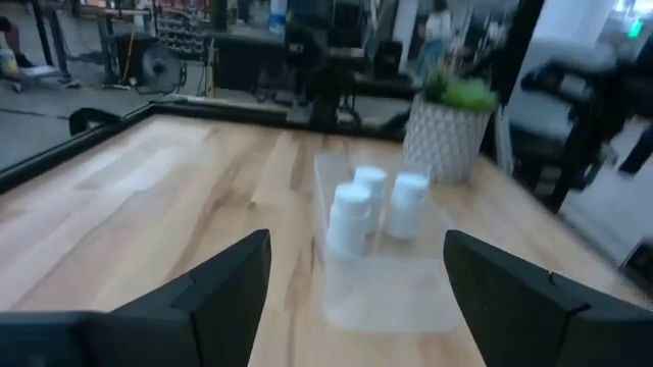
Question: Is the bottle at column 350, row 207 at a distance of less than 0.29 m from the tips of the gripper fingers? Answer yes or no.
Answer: Yes

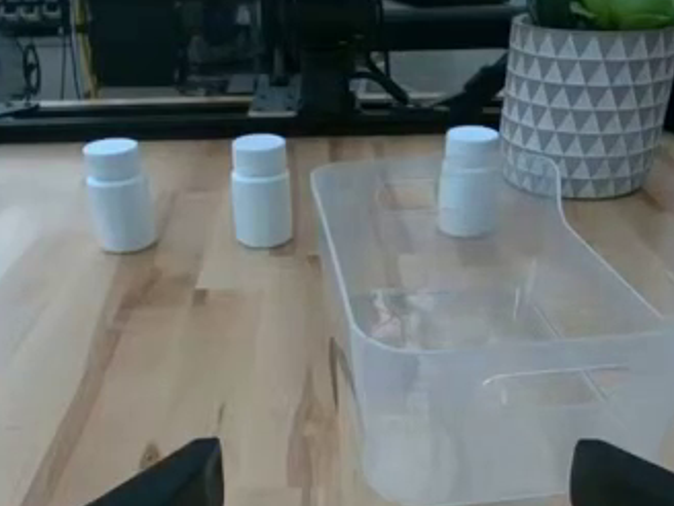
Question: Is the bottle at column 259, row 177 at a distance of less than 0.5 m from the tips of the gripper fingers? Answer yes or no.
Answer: Yes

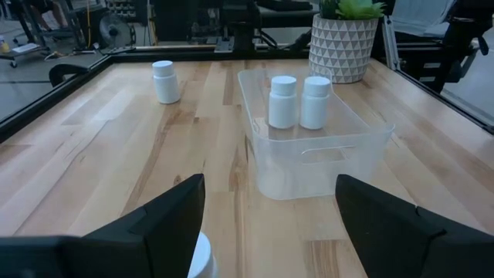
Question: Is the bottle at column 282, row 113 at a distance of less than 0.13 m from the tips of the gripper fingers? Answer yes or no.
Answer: No

